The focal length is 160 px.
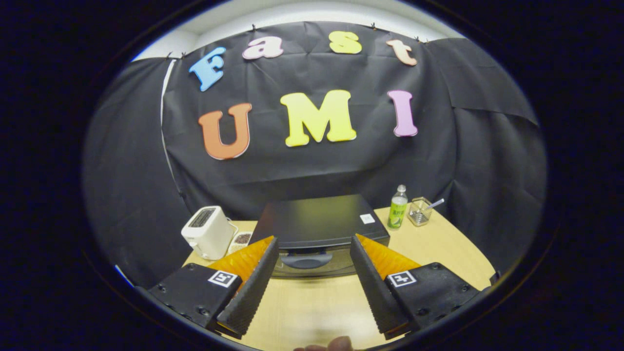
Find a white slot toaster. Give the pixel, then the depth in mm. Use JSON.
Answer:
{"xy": [208, 232], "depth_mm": 414}

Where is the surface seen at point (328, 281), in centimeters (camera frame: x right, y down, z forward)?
(3.5, 32.3, 37.0)

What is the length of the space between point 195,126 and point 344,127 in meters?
0.827

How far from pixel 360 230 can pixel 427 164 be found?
0.776 meters

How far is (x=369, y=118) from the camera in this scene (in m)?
0.731

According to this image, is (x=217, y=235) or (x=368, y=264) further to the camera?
(x=217, y=235)

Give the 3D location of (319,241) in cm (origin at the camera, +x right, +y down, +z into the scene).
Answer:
(0.7, 14.3, 31.6)

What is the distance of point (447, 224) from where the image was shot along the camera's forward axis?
18.90 inches

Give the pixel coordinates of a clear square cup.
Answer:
[419, 211]

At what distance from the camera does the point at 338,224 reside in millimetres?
364

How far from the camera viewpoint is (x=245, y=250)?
0.365ft

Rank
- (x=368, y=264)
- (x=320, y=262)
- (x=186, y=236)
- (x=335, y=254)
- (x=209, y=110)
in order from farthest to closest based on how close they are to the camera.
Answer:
(x=209, y=110) > (x=186, y=236) > (x=335, y=254) > (x=320, y=262) > (x=368, y=264)

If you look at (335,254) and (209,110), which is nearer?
(335,254)

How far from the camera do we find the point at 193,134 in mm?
660

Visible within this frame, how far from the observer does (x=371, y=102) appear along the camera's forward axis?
0.707 meters

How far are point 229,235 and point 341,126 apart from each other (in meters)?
0.764

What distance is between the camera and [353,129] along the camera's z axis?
74.7 cm

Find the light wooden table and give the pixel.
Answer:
(453, 253)

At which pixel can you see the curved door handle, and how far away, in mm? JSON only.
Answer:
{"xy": [307, 260], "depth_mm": 277}

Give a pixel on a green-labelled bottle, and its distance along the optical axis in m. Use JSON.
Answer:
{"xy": [398, 207], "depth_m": 0.496}

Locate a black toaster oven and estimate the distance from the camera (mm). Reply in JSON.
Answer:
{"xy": [319, 225], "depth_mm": 368}

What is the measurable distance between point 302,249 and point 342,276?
7.95 inches

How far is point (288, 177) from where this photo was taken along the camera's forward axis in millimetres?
769
